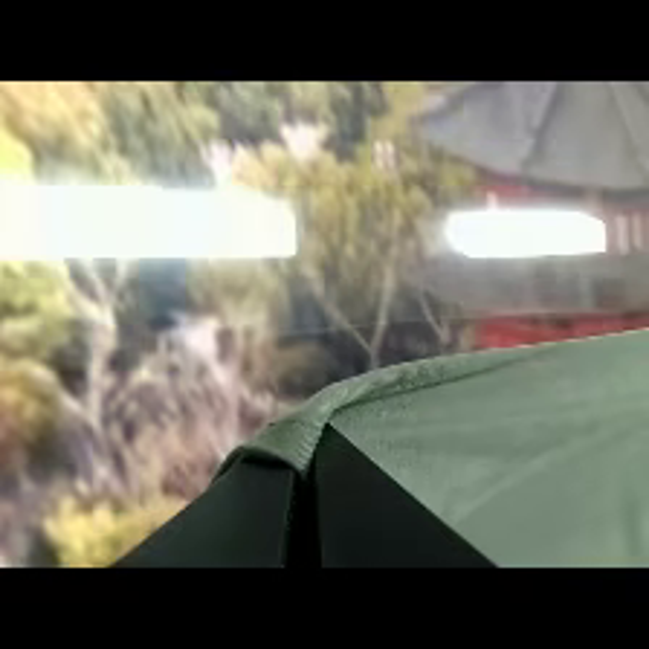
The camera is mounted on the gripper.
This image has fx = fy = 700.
Prompt: distance the surface at 589,294 and the surface at 291,221
A rough figure will do. Say it as you would aloud.
Response: one hundred ninety-nine millimetres

Prompt: Hey, which is nearer the camera, the surface at 505,233 or the surface at 276,227?
Response: the surface at 276,227

Prompt: Need depth of the surface at 340,273 from the camera. A rough figure will do. Say it as you would aloud.
Response: two hundred ninety millimetres

Prompt: From where the camera sits, does the surface at 589,294 lie nearer than the surface at 291,221?
Response: no

